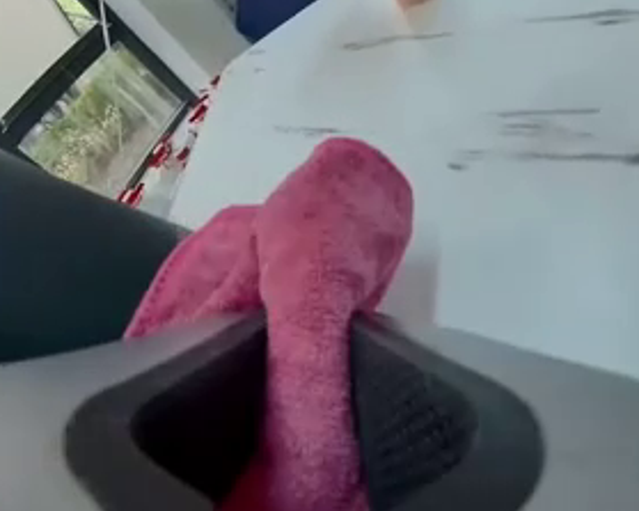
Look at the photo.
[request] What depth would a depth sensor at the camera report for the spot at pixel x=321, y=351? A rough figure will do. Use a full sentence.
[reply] The spot at pixel x=321, y=351 is at a depth of 0.10 m.
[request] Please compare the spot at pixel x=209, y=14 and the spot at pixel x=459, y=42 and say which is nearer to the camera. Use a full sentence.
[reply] Out of the spot at pixel x=209, y=14 and the spot at pixel x=459, y=42, closest to the camera is the spot at pixel x=459, y=42.
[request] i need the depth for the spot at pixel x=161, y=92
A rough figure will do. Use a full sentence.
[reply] The spot at pixel x=161, y=92 sits 1.85 m from the camera.
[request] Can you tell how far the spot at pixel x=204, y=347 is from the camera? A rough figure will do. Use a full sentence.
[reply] The estimated depth of the spot at pixel x=204, y=347 from the camera is 0.09 m.
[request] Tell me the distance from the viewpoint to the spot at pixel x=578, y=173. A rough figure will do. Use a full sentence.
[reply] The camera sees the spot at pixel x=578, y=173 at a depth of 0.14 m.
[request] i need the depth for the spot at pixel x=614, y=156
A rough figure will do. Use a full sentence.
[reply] In this image, the depth of the spot at pixel x=614, y=156 is roughly 0.13 m.
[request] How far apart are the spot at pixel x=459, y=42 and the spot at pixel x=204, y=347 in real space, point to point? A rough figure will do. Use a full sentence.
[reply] As the crow flies, the spot at pixel x=459, y=42 to the spot at pixel x=204, y=347 is 0.27 m.
